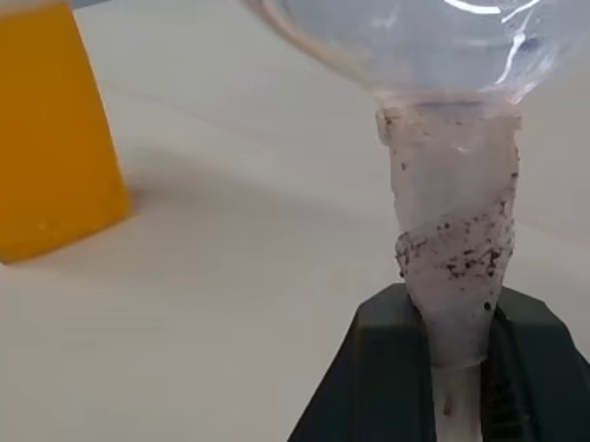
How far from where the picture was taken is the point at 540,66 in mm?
78

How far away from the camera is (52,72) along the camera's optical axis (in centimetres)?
25.6

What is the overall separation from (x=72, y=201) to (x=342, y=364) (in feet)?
0.736

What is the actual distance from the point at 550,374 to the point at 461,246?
18mm

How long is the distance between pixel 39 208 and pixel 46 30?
68 millimetres

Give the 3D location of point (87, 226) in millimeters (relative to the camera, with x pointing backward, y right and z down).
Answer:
(-285, -85, 3)

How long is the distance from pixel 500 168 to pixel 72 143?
226 millimetres

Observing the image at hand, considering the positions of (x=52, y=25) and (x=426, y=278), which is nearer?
(x=426, y=278)

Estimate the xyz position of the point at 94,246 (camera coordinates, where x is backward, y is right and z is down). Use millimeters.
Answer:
(-279, -80, 11)

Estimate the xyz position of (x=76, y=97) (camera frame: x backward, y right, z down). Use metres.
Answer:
(-0.264, -0.083, -0.047)

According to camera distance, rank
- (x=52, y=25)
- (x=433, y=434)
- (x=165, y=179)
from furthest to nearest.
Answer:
(x=165, y=179) > (x=52, y=25) > (x=433, y=434)

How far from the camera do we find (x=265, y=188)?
298 millimetres

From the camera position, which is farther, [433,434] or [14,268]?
[14,268]

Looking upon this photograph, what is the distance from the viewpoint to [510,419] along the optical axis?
68 millimetres

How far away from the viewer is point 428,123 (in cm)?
7.3

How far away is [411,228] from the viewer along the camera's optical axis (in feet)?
0.256

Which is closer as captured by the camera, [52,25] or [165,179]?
[52,25]

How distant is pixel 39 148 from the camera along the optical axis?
0.264 meters

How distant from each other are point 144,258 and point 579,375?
21.5 cm

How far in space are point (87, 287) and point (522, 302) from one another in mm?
201

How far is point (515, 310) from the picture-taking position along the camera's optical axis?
79 millimetres

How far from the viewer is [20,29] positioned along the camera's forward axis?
0.244 m

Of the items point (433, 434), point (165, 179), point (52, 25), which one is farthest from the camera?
point (165, 179)
